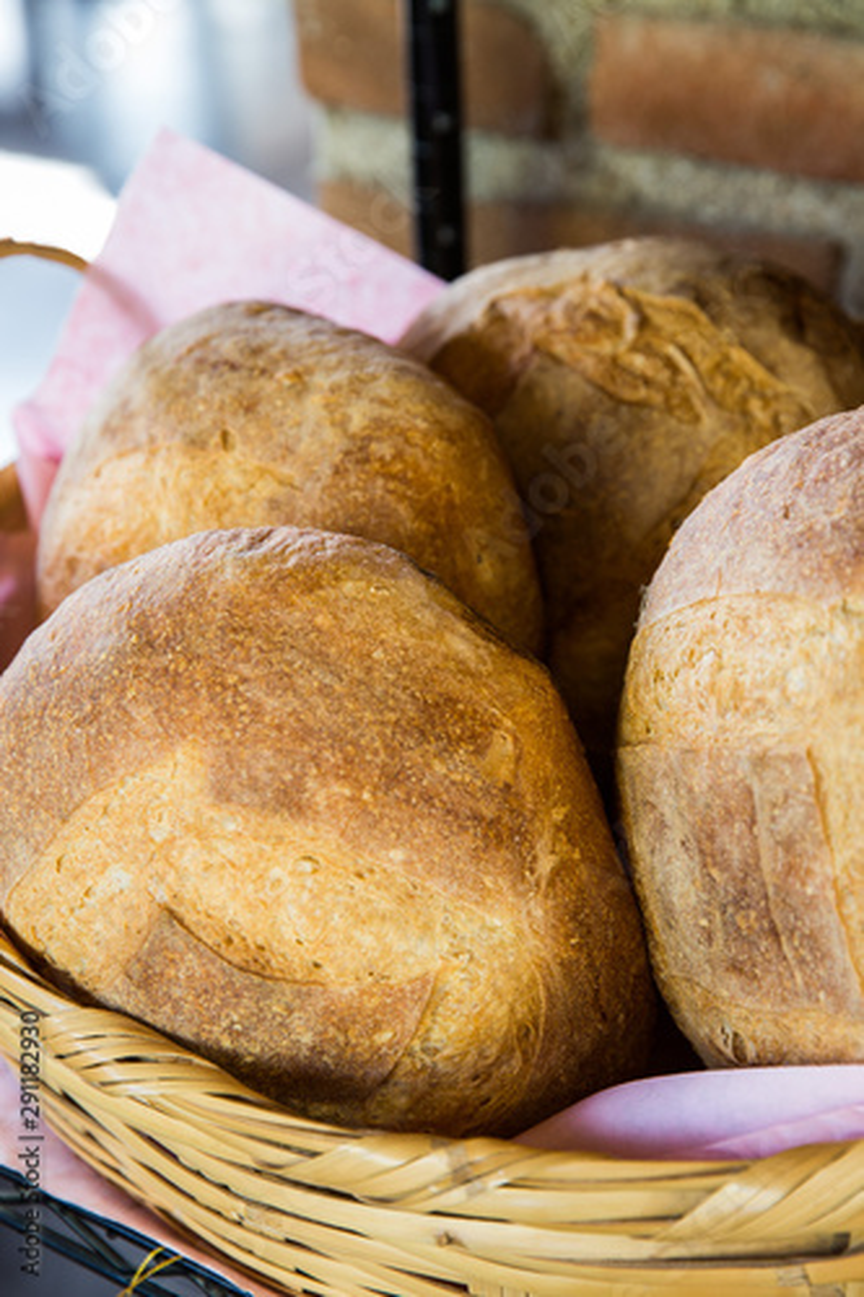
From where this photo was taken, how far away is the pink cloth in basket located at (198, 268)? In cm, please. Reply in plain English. I'd say 96.4cm.
